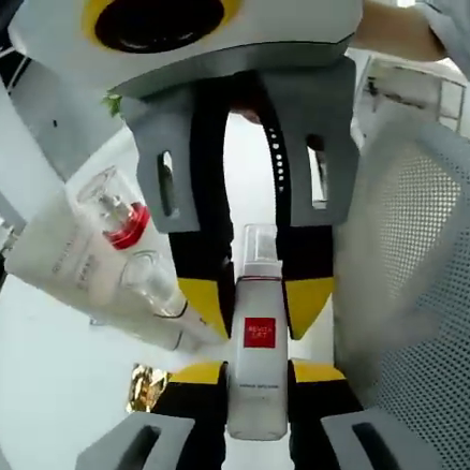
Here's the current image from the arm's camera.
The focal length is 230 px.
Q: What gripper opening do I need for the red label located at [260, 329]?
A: Around 1.5 cm, I'd say.
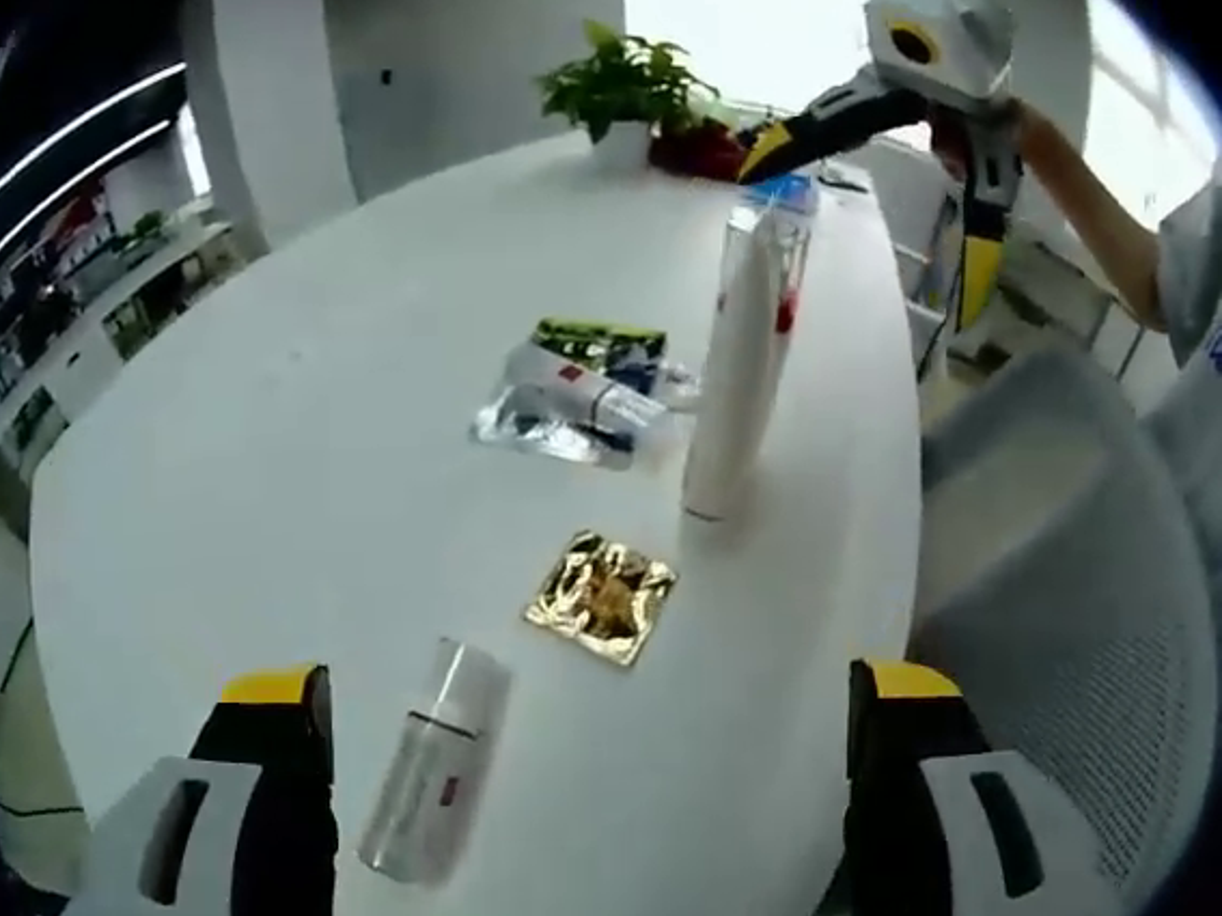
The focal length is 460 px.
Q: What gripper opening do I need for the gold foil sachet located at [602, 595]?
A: Around 6.3 cm, I'd say.
